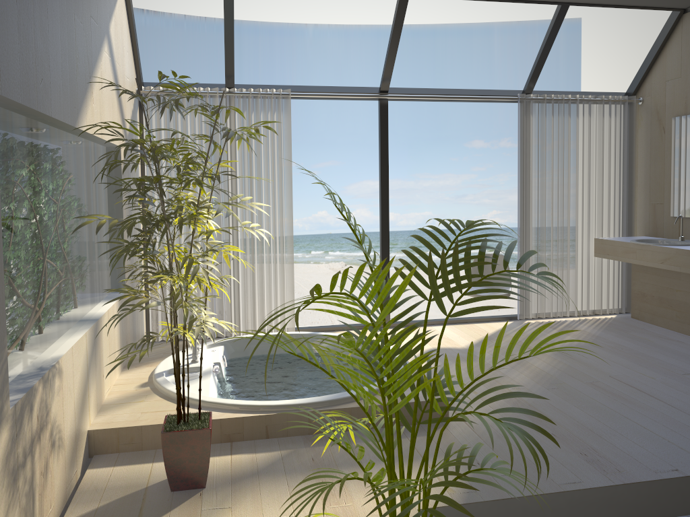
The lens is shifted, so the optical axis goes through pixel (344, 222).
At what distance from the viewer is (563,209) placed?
5.53 metres

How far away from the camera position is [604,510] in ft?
8.17

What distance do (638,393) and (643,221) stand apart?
2.54 m

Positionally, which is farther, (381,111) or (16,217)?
(381,111)

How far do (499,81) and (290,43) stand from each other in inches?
216

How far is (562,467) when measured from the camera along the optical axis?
8.74ft

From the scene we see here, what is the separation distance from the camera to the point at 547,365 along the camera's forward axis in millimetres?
4184

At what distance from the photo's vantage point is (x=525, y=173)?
5.45 meters

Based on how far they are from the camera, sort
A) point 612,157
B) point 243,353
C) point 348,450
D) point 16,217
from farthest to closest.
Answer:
point 612,157
point 243,353
point 16,217
point 348,450

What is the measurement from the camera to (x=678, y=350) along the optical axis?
14.9ft

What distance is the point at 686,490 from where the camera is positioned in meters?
2.57

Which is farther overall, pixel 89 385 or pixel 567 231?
pixel 567 231

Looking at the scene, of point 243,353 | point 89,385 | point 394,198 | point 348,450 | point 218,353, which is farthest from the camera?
point 394,198

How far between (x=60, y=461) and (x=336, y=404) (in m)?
1.32

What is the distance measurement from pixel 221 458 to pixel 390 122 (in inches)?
531

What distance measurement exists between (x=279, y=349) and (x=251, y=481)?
1.98 meters

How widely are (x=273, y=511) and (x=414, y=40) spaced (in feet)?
47.9

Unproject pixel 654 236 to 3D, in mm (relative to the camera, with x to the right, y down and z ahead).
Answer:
(2868, 129, 5526)

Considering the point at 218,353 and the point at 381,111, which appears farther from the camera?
the point at 381,111

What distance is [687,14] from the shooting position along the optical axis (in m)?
5.07

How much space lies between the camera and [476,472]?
1.56 m

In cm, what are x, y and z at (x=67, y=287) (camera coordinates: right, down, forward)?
(-127, 29, 273)

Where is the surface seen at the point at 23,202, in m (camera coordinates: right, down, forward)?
(-1.16, -0.07, 2.15)
